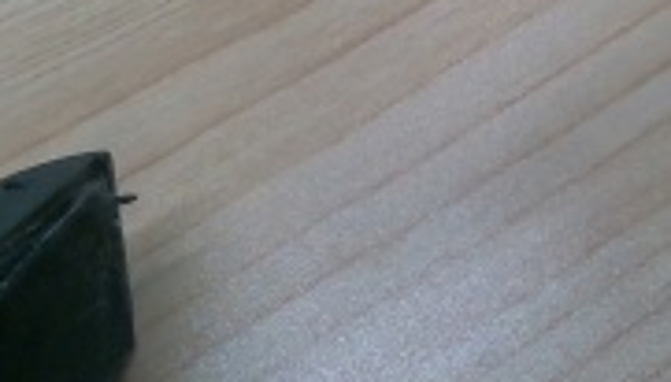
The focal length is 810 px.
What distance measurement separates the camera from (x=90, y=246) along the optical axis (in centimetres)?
8.1

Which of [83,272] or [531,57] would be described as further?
[531,57]

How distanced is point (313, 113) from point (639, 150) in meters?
0.044

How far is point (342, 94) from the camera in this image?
0.111 meters

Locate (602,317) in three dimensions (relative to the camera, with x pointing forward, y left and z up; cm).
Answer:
(9.5, -3.2, -1.5)

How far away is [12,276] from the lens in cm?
6.9

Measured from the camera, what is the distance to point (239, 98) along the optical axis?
0.368 feet

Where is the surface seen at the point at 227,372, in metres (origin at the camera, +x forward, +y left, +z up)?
(0.098, 0.012, -0.021)

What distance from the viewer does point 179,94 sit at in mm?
113

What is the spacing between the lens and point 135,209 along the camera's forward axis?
107 millimetres

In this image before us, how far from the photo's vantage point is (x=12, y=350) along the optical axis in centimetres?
7.0

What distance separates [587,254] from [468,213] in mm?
16

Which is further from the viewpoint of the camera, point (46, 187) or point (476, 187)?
point (476, 187)

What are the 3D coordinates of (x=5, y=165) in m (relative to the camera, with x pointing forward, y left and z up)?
(0.112, 0.043, 0.004)

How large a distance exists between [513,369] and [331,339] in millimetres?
22

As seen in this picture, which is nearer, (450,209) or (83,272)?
(83,272)

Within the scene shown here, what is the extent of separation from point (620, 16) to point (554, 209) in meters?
0.032

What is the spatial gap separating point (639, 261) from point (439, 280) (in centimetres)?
2.5

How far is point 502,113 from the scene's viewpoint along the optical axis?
10.7cm

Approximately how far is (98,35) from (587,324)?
0.078m

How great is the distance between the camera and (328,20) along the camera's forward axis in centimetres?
11.6
